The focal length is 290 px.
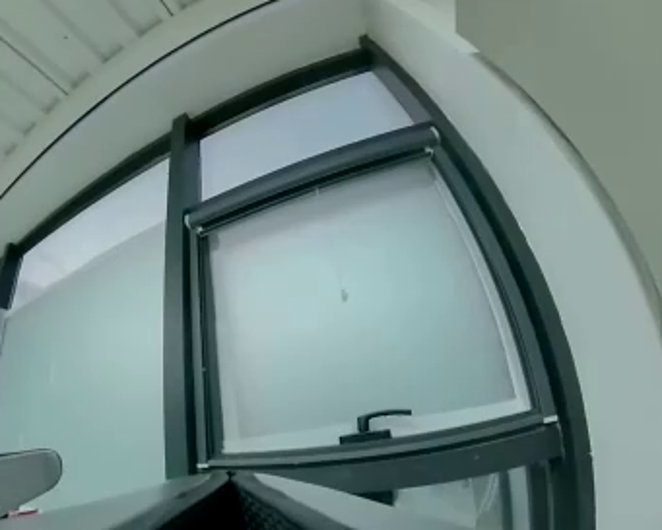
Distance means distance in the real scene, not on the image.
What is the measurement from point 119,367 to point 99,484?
0.454 metres

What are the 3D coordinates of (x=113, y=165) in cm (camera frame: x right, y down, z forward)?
(-117.8, -63.8, 137.2)

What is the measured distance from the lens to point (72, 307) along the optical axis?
1022 mm

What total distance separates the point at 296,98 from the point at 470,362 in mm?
1318

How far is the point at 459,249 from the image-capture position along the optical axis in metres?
0.849

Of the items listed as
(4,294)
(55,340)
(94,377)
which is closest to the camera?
(94,377)

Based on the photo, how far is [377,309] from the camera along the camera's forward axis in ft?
2.627

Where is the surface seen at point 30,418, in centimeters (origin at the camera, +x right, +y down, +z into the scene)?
(-138.7, 69.0, 76.6)

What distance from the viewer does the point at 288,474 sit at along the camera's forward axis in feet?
1.858

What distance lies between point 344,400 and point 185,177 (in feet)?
3.281

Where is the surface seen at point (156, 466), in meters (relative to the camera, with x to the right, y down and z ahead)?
(-0.500, 0.614, 0.640)

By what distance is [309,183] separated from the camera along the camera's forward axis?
0.940 metres

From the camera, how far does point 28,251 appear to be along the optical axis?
1.413 metres

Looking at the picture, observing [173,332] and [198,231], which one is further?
[198,231]

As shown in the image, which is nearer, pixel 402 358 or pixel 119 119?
pixel 402 358

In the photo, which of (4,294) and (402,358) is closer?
(402,358)

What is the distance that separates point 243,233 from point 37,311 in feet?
4.365

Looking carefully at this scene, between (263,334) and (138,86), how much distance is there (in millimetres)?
1341

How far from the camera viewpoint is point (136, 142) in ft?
4.385

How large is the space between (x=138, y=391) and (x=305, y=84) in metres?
1.528

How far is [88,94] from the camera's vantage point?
3.690ft

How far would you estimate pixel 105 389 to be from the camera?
792 millimetres

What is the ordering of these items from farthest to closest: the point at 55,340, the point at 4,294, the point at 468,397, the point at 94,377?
the point at 4,294 > the point at 55,340 > the point at 94,377 > the point at 468,397
